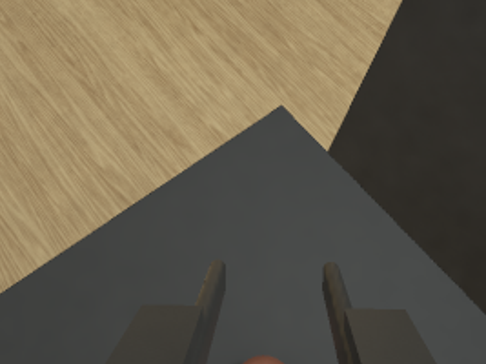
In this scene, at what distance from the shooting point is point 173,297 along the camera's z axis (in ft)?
1.485

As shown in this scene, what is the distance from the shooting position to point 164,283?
45.7 centimetres

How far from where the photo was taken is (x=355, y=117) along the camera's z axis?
0.811 metres

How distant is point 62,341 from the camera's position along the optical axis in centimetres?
43.2

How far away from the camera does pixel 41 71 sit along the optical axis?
164.7cm
